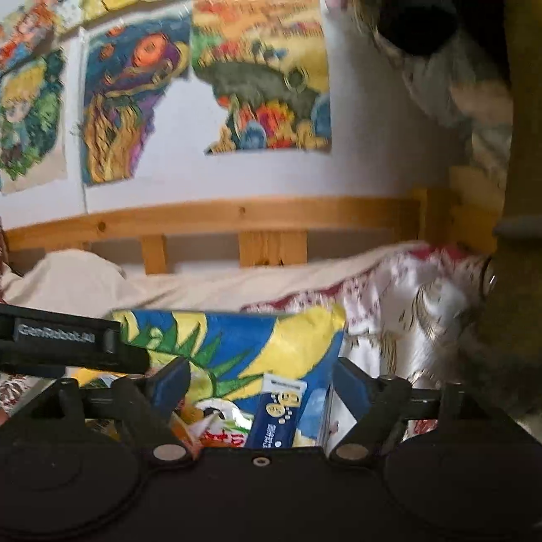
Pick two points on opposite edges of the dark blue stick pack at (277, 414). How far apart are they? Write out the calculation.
True span ≈ 3.7 cm
Endpoints: (256, 409), (298, 420)
Apparent span = sqrt((298 - 256)^2 + (420 - 409)^2) = 43 px
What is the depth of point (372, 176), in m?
0.530
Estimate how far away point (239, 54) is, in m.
0.465
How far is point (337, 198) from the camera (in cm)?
49.4
